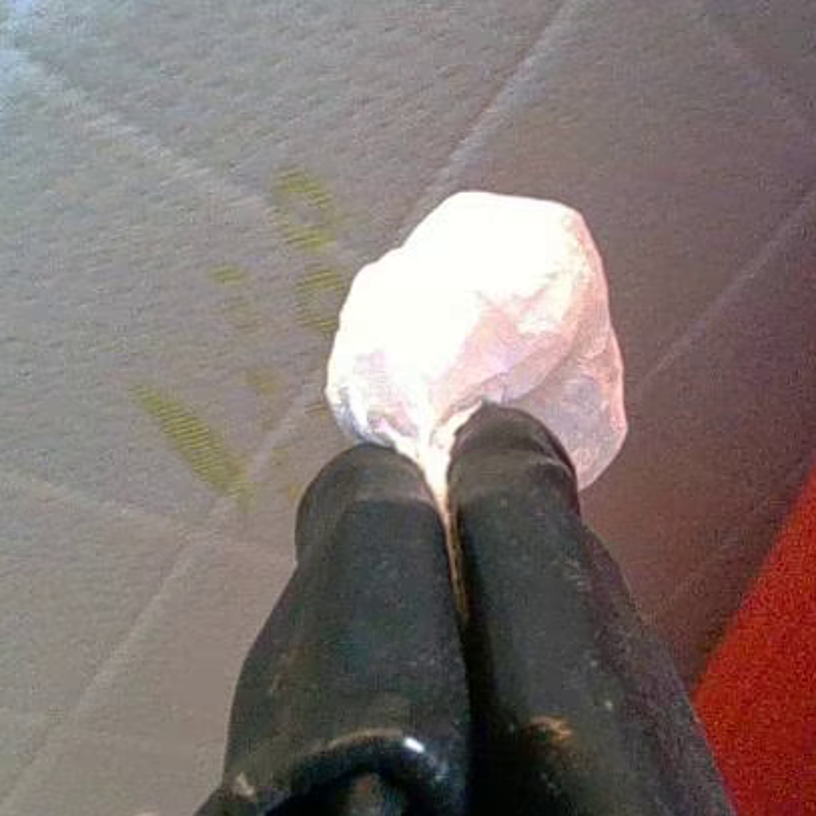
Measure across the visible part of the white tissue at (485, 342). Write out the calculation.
Actual size ≈ 3.6 cm
Endpoints: (331, 358), (613, 330)
Size in the image = sqrt((613 - 331)^2 + (358 - 330)^2) = 283 px
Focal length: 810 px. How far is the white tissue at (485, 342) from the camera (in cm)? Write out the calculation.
Distance from the camera = focal length * actual size / size in the image = 810 * 3.6 / 283 = 10.3 cm
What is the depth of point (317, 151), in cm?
20.6
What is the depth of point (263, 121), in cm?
20.0
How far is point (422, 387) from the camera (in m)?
0.093
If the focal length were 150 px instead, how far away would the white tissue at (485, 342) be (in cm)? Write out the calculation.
Distance from the camera = focal length * actual size / size in the image = 150 * 3.6 / 283 = 1.9 cm
